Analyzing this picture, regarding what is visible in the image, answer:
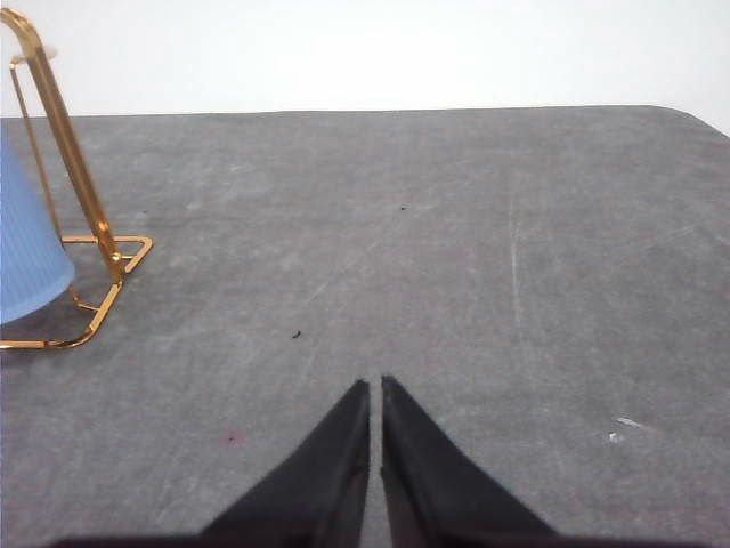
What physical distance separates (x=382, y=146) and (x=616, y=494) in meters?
0.43

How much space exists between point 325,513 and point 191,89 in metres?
0.69

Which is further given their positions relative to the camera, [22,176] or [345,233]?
[345,233]

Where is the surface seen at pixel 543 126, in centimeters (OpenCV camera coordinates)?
(20.1, -17.5, 61.8)

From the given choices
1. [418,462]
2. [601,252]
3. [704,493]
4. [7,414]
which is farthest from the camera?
[601,252]

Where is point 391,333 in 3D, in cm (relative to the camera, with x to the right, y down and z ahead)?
(1.0, 3.7, 31.0)

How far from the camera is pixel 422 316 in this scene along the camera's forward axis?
0.32 metres

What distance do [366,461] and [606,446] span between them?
0.590 feet

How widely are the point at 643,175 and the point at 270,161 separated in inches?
14.52

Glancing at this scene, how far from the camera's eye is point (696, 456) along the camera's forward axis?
237mm

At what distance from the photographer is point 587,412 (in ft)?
0.85

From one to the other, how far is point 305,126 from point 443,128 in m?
0.17

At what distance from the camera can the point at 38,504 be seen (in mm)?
221

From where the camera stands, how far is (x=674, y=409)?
26.0 centimetres

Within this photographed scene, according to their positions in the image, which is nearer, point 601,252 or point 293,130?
point 601,252

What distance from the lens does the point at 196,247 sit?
1.307ft

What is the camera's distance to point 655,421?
0.832 feet

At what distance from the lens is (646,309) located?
0.33 m

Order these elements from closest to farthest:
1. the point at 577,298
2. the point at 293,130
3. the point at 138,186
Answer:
the point at 577,298
the point at 138,186
the point at 293,130

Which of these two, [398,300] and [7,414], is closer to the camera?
[7,414]

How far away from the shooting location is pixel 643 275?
1.169 feet

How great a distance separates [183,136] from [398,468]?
1.954 ft

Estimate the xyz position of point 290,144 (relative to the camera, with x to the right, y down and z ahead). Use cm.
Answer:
(-9.5, -14.4, 58.2)
